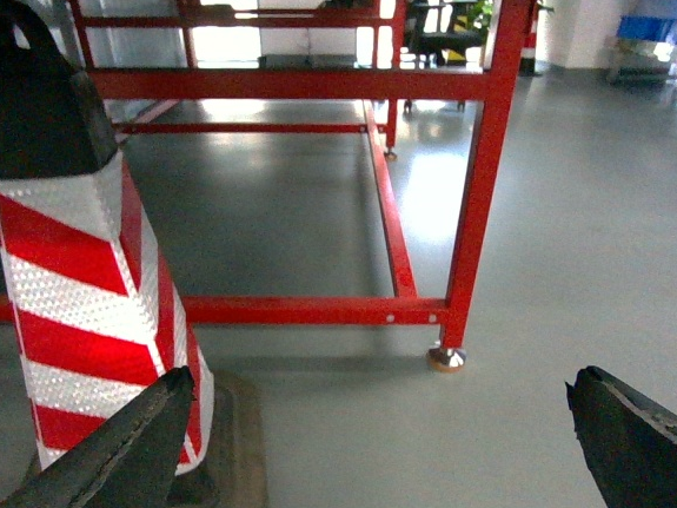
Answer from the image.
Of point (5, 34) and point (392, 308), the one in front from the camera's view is point (5, 34).
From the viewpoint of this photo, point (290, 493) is 0.704m away.
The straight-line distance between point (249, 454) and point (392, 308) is 0.359m.
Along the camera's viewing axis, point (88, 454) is 0.069m out.
